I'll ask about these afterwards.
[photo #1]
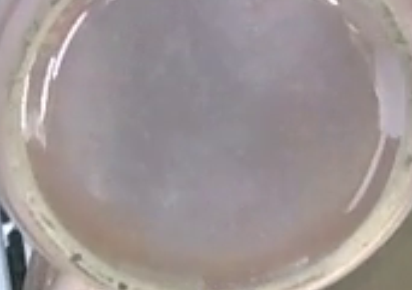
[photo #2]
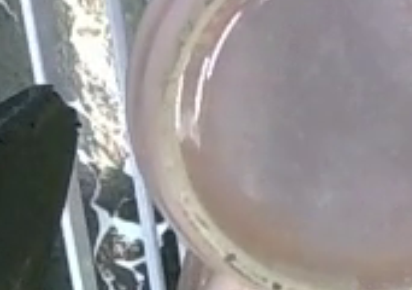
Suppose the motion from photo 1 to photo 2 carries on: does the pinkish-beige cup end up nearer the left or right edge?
right
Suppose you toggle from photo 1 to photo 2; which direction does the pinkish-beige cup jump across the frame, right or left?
right
